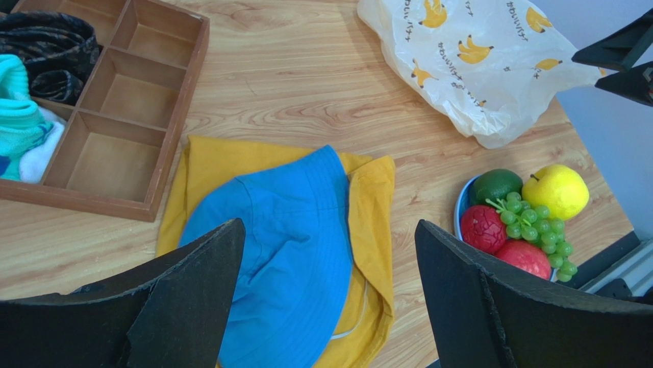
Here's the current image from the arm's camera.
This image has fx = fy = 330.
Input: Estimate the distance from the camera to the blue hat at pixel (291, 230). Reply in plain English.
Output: In camera coordinates, the blue hat at pixel (291, 230) has a depth of 383 millimeters.
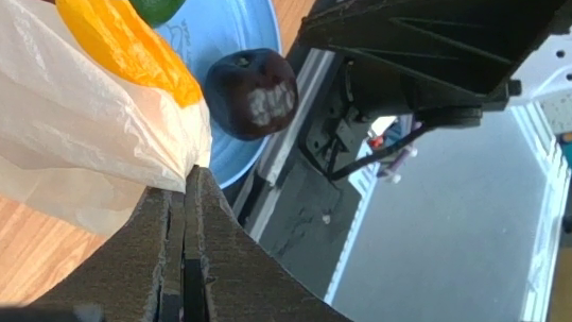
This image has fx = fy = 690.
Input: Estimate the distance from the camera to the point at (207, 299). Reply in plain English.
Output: In camera coordinates, the point at (207, 299) has a depth of 83 millimeters.
